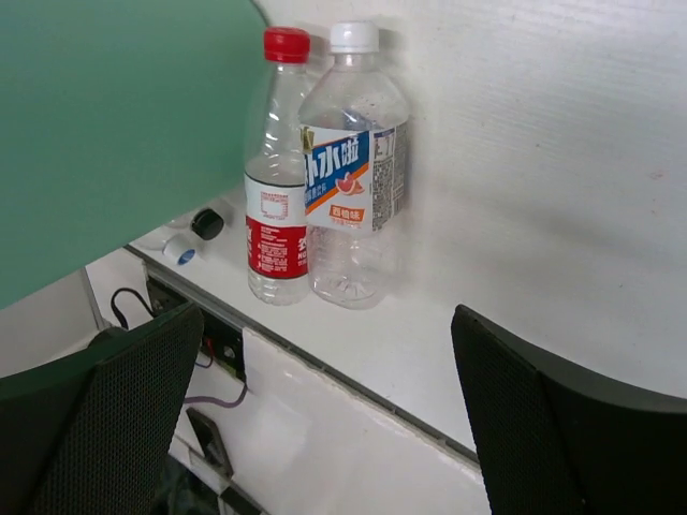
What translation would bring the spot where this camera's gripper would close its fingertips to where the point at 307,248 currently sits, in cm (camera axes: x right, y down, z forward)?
(-2.3, -2.9, 19.0)

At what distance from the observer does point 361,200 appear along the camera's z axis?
0.902 feet

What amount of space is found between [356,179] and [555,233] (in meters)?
0.134

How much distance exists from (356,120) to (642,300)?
0.694 ft

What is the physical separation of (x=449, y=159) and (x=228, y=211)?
0.258 m

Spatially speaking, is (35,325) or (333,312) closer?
(333,312)

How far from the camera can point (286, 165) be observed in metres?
0.313

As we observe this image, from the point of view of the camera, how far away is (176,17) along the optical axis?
0.814ft

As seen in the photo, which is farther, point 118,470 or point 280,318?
point 280,318

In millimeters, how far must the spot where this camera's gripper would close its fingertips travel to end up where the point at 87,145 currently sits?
179

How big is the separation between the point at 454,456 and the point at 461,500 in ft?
0.209

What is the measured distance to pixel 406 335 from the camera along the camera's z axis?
39.0 cm

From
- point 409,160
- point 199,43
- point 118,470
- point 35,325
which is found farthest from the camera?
point 35,325

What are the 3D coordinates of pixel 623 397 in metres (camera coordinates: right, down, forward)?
(0.047, 0.023, 0.070)

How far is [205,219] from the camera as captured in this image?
0.427 meters

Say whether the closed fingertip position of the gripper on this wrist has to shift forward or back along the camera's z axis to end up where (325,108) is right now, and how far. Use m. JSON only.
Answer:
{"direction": "forward", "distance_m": 0.116}

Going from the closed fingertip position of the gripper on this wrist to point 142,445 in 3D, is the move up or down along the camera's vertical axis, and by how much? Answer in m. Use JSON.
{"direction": "down", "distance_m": 0.030}

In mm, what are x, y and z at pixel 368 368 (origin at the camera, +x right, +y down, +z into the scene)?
(26, 110, 443)

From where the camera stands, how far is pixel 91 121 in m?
0.225

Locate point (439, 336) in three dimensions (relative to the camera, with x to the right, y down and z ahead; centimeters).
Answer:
(8.4, 6.3, 36.8)

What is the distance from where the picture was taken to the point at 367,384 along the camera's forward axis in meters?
0.456

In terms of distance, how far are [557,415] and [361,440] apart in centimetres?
46.7

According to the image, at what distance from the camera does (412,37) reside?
26.8cm

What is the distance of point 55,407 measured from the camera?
0.075m

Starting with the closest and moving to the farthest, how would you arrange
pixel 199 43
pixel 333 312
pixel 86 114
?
pixel 86 114
pixel 199 43
pixel 333 312

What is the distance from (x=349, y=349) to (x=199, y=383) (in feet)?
1.247

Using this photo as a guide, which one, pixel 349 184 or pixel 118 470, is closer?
pixel 118 470
